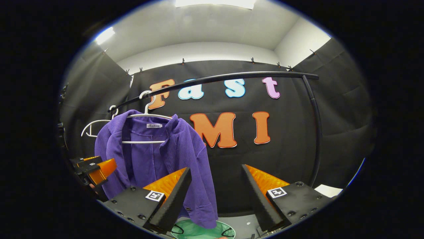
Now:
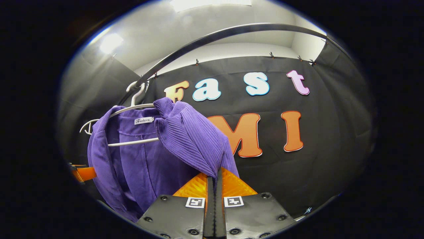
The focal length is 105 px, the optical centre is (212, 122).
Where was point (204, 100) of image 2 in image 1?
[188, 98]
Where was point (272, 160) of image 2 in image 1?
[244, 150]
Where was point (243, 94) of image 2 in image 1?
[223, 96]
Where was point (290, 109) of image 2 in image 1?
[261, 109]
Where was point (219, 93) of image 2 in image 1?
[202, 93]
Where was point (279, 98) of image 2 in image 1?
[252, 100]
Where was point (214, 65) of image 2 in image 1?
[199, 66]
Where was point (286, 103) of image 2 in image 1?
[258, 105]
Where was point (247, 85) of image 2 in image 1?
[226, 88]
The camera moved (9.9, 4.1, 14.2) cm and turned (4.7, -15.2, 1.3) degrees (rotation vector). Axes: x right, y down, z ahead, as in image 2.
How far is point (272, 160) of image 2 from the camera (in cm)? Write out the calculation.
In image 1: (244, 150)
Lens distortion: too large to triangulate
Depth by eye ≈ 60.4 cm
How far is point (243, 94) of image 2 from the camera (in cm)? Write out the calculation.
In image 1: (223, 96)
Lens distortion: too large to triangulate
Depth by eye ≈ 77.5 cm
